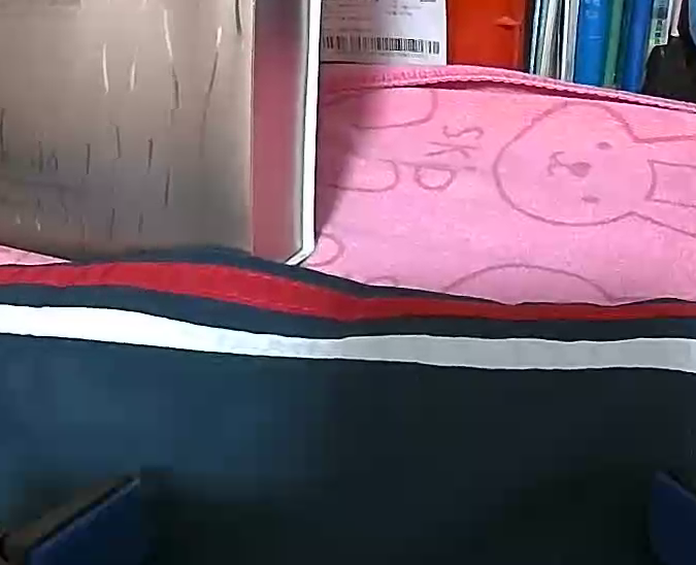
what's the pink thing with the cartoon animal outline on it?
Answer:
it looks like a piece of pink fabric, maybe a towel or blanket.
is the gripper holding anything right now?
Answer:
it doesn't look like it's gripping anything, though its jaws are over the dark navy fabric.
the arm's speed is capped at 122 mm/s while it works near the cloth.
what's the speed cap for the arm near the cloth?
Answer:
122 mm/s
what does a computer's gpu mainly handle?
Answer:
graphics and parallel calculations
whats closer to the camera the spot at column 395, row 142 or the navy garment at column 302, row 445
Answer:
The navy garment at column 302, row 445
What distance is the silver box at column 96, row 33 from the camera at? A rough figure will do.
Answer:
186 mm
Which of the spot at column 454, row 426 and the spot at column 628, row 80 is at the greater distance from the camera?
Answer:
The spot at column 628, row 80
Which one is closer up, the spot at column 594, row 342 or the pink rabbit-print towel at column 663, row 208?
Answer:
The spot at column 594, row 342
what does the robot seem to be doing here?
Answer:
probably handling or folding fabric
